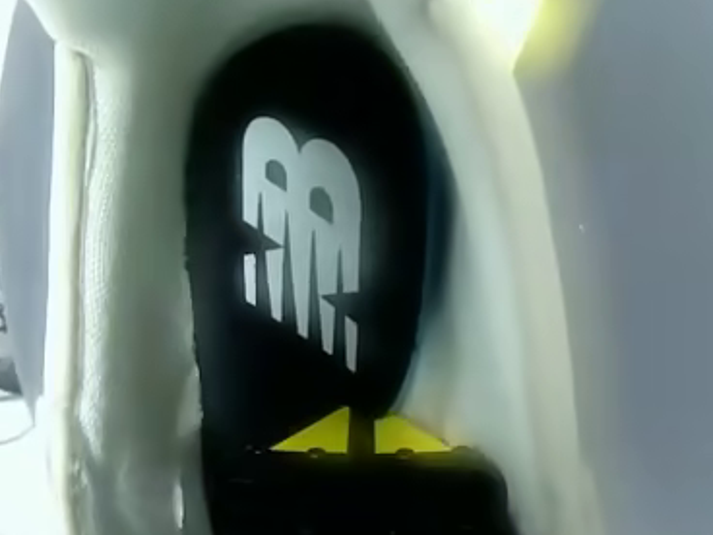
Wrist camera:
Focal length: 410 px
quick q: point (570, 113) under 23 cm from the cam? yep
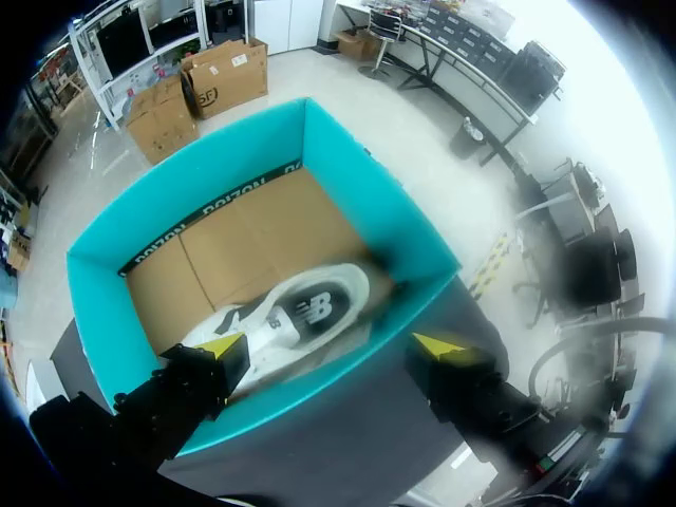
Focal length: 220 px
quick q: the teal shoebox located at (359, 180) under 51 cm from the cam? yep
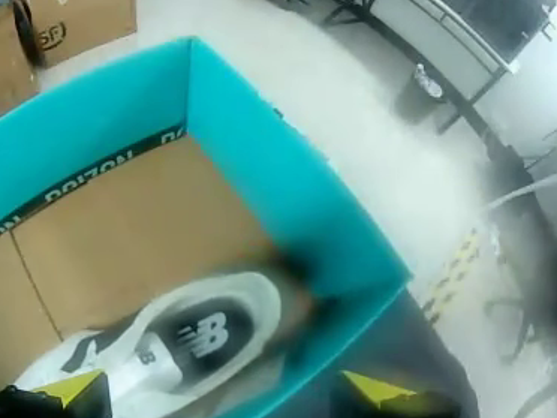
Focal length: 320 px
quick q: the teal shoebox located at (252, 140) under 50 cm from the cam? yep
